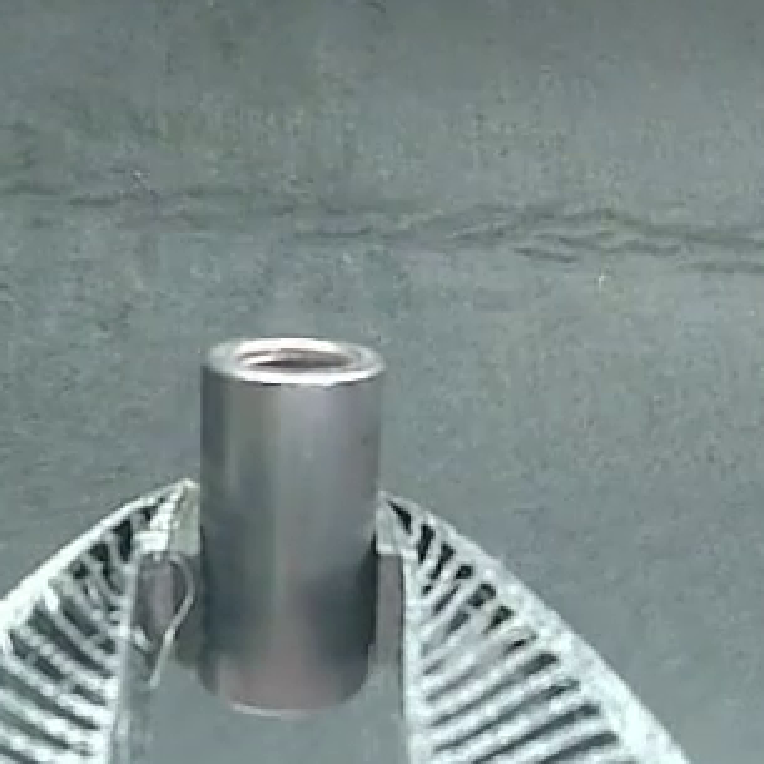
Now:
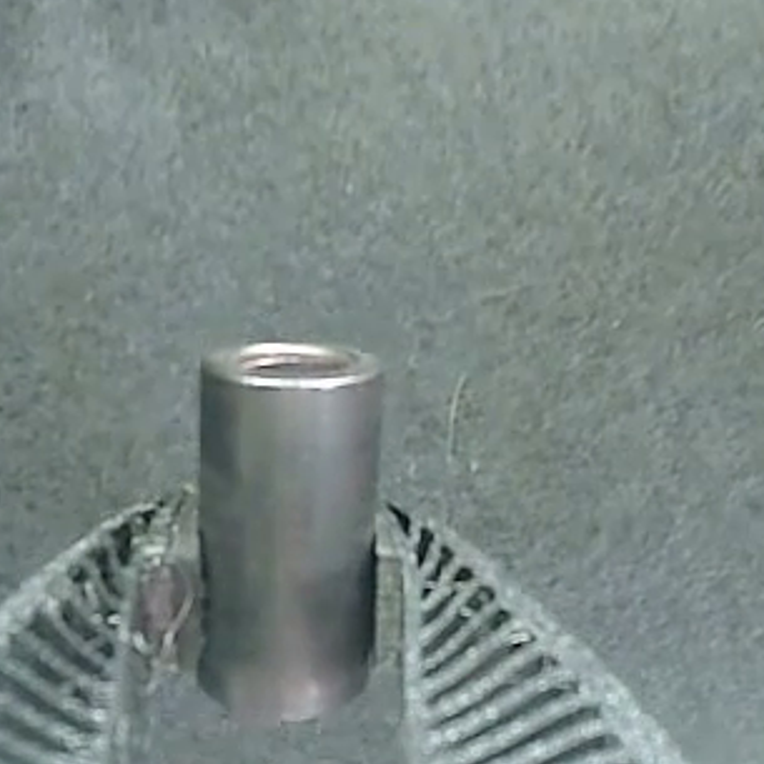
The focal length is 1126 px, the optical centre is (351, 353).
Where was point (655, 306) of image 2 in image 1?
[627, 534]
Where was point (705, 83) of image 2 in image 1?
[678, 394]
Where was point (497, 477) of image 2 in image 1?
hidden
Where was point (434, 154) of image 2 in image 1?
[496, 414]
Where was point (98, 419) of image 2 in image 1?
hidden
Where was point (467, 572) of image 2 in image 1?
on the gripper
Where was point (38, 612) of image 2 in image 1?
on the gripper
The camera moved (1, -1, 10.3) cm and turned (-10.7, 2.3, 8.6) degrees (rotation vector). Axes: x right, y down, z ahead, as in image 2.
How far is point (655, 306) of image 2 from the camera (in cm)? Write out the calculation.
Same point in image 1: (627, 534)
Lens distortion: small
Corrected for the turn = (627, 534) rotated by (10.7, -2.3, -8.6) degrees = (585, 283)
Disparity in x = 585 - 655 = -70 px
Pixels from centre = 585 - 351 = 234 px
Depth = (focal length * move right - pixels from centre * move ahead) / disparity = (1126 * 1 - 234 * 10.3) / (-70) = (1126 - 2410.2) / (-70) = -1284.2 / (-70) = 18.3 cm
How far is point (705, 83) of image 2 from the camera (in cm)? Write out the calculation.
Same point in image 1: (678, 394)
Lens distortion: small
Corrected for the turn = (678, 394) rotated by (10.7, -2.3, -8.6) degrees = (621, 137)
Disparity in x = 621 - 705 = -84 px
Pixels from centre = 621 - 351 = 270 px
Depth = (focal length * move right - pixels from centre * move ahead) / disparity = (1126 * 1 - 270 * 10.3) / (-84) = (1126 - 2781) / (-84) = -1655 / (-84) = 19.7 cm
